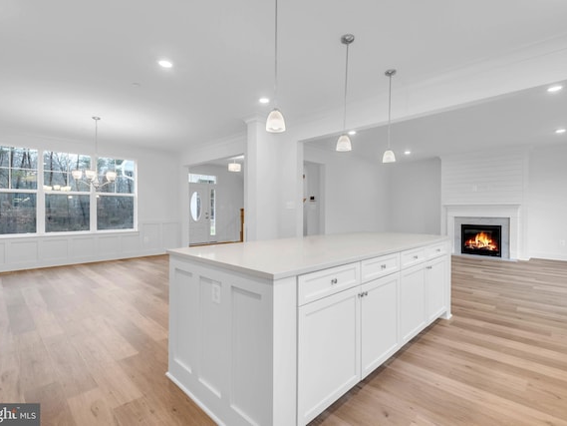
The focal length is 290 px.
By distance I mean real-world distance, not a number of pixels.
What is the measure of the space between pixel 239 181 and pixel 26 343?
26.4ft

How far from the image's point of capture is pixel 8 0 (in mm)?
2218

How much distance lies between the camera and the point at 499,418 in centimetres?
170

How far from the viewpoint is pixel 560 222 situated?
20.8ft

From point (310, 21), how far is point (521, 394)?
314 centimetres

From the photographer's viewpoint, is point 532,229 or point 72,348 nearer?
point 72,348

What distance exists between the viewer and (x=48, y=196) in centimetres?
609

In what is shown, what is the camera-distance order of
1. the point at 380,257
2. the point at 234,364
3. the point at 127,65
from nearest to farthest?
the point at 234,364, the point at 380,257, the point at 127,65

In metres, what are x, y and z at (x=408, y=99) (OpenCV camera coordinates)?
(1.52, -1.38, 3.51)

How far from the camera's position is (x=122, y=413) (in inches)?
70.3

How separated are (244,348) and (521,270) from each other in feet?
20.2

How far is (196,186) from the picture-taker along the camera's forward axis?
9.21m

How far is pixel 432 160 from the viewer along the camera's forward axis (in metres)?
8.30

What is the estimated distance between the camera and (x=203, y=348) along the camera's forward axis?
1821 mm

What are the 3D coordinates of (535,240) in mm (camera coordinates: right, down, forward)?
(5887, 653, 6674)

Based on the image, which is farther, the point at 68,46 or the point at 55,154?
the point at 55,154

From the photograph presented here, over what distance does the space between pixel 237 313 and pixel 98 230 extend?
6456 mm

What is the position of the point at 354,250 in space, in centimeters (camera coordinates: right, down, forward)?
(51, 27, 208)

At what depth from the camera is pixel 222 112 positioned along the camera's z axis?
4.54m

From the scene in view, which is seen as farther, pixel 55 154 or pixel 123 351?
pixel 55 154

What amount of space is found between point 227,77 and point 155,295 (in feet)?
9.74

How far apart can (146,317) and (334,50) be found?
340 centimetres

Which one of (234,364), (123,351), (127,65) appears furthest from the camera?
(127,65)
